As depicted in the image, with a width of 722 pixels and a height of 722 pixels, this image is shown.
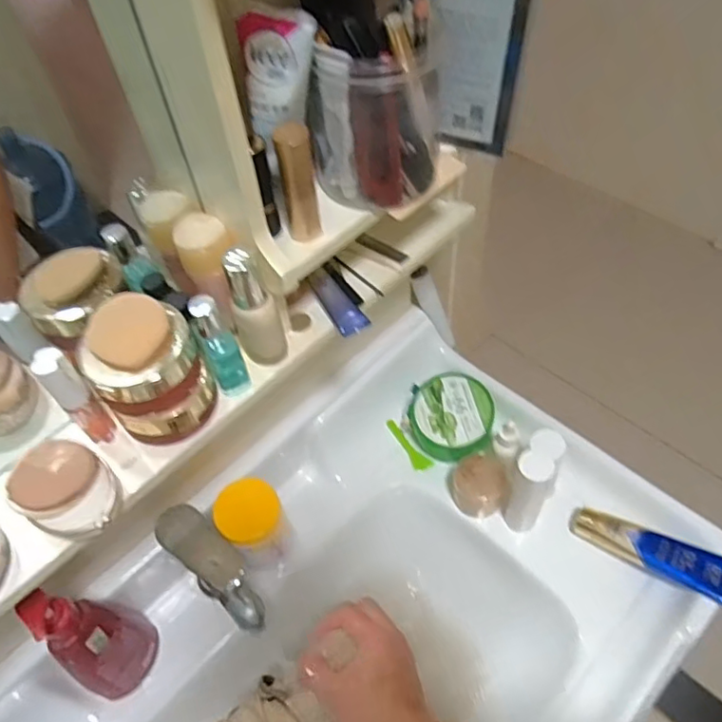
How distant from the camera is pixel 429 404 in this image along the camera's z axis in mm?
751

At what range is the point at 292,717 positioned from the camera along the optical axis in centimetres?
46.4

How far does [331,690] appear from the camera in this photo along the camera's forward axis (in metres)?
0.461

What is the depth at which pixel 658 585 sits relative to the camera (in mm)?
650

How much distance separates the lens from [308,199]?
1.420ft

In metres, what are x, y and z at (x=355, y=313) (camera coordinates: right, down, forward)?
(-0.005, -0.041, 0.519)

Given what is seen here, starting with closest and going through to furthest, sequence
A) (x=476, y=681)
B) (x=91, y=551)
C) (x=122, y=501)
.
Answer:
(x=122, y=501) → (x=91, y=551) → (x=476, y=681)

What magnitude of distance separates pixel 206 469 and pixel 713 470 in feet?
4.741

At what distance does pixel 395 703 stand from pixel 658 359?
1.544 meters

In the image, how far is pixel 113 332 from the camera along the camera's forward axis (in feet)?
1.342

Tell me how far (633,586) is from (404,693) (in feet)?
1.149

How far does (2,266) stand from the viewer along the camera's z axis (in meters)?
0.765

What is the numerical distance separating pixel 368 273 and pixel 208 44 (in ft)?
0.861

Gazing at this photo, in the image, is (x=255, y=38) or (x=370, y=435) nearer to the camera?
(x=255, y=38)

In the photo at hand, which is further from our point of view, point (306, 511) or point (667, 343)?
point (667, 343)

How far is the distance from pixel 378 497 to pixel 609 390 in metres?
1.173

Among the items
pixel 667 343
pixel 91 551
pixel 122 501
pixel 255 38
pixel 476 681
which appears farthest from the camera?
pixel 667 343

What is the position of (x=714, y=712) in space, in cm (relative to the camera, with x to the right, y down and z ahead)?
(71.9, 71.5, 122.4)

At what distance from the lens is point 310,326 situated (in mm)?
529

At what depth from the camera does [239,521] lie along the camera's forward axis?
2.071ft

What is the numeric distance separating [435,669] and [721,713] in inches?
33.99

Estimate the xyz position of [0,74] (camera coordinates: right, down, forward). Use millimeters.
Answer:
(-1080, -858, 1805)

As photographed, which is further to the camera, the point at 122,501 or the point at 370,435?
the point at 370,435
